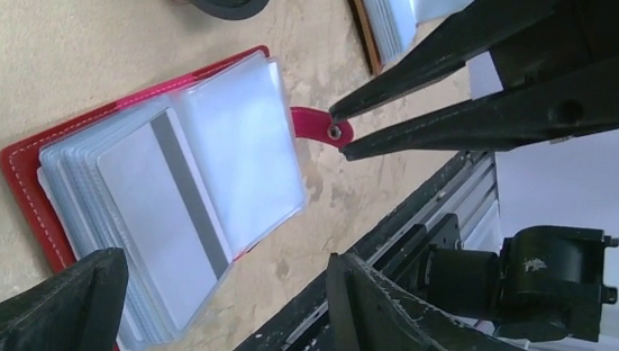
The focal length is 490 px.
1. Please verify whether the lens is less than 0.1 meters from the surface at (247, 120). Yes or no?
No
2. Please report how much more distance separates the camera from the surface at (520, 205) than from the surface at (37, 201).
Approximately 0.557 meters
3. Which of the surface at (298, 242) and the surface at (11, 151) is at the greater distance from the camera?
The surface at (298, 242)
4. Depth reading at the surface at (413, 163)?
Approximately 0.499 meters
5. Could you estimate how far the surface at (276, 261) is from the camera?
Approximately 0.307 meters
